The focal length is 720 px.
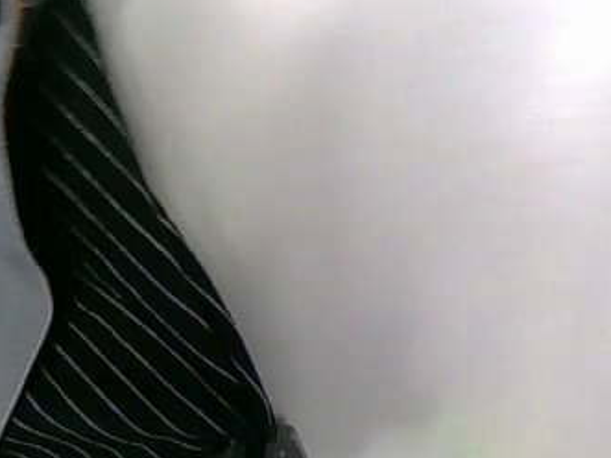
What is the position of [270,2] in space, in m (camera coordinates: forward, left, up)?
(0.128, 0.006, 0.038)

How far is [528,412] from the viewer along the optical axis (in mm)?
145

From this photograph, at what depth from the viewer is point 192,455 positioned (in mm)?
117

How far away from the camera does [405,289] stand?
0.457ft

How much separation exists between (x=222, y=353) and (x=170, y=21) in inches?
2.36

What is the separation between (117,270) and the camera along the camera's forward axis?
5.18 inches

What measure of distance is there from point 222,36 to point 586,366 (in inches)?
3.73

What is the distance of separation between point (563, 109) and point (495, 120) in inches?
0.48

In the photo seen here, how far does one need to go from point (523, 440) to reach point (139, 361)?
0.265ft

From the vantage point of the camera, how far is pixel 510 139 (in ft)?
0.437

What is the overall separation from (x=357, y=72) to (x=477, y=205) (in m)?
0.033

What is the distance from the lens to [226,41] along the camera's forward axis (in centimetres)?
13.0

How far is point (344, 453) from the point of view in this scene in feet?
0.483

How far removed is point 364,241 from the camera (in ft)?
0.451

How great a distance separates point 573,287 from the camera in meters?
0.139

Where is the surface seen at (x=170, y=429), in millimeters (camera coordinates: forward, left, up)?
(138, 27, -39)

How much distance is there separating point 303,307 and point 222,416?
0.027m

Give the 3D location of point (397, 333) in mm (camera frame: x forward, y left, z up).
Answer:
(141, -18, -21)
